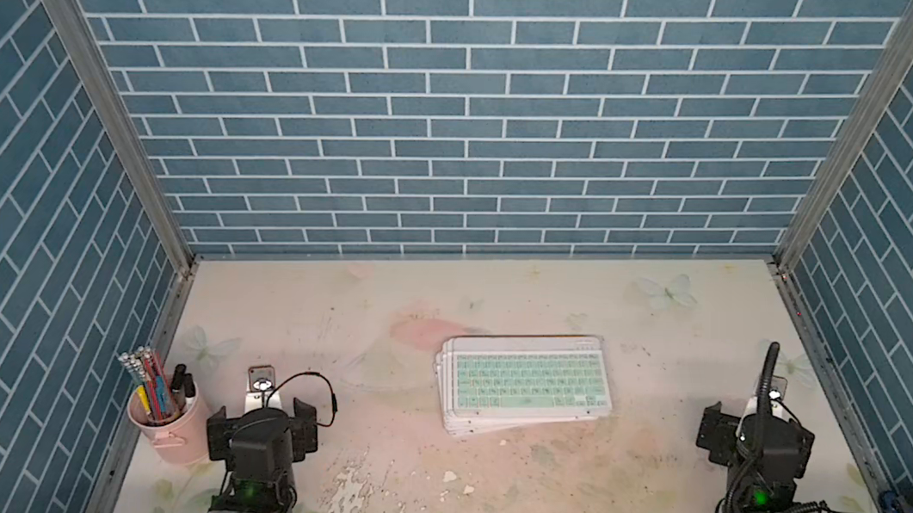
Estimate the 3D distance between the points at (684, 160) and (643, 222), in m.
0.152
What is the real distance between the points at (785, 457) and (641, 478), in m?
0.278
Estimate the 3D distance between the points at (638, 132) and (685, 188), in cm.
16.1
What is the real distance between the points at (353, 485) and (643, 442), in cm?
45.2
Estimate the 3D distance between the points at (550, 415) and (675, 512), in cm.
22.7
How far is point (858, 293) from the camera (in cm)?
106.6
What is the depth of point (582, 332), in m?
1.130
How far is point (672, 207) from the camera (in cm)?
119.0
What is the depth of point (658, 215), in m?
1.198
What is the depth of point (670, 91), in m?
1.005
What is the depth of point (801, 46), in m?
0.949
